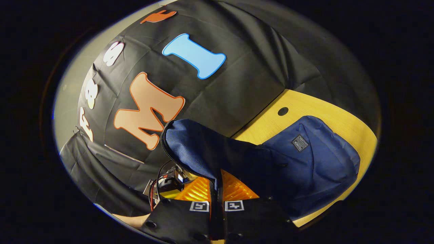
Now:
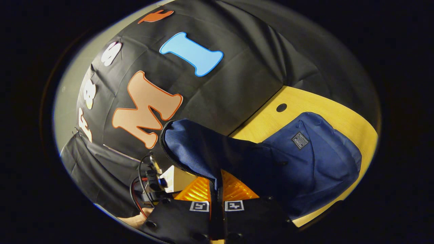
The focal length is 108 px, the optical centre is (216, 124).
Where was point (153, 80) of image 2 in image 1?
[155, 82]
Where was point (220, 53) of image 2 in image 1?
[223, 56]
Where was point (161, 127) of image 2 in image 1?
[163, 128]
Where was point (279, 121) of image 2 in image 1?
[280, 125]
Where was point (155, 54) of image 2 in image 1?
[158, 55]
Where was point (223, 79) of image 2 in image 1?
[226, 81]
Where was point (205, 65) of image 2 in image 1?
[207, 68]
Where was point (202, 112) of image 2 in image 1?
[204, 114]
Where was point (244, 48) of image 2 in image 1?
[247, 51]
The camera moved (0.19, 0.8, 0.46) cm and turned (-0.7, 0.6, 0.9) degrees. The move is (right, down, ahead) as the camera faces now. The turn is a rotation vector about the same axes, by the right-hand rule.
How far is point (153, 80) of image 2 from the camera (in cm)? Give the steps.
Match in image 1: (155, 82)
Lens distortion: too large to triangulate
Estimated depth ≈ 42.6 cm
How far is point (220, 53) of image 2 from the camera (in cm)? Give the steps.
Match in image 1: (223, 56)
Lens distortion: too large to triangulate
Estimated depth ≈ 40.3 cm
